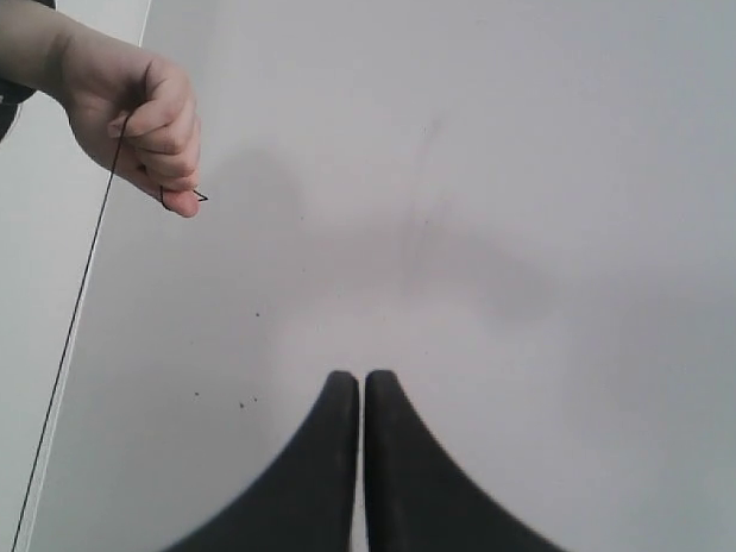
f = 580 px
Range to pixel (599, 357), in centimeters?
71.7 cm
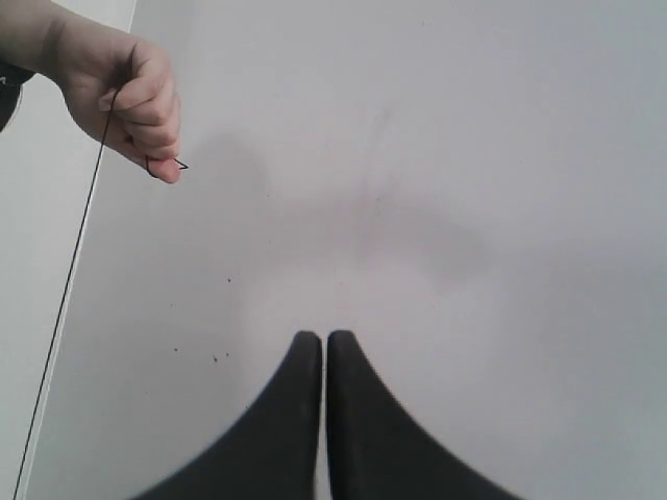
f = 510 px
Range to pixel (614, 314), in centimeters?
67.0 cm
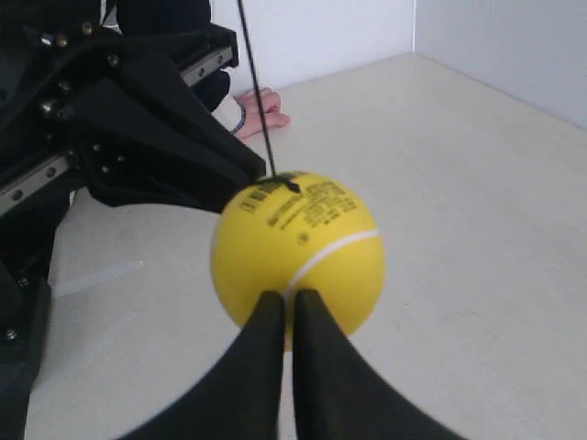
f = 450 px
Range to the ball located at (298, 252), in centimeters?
11.7 cm
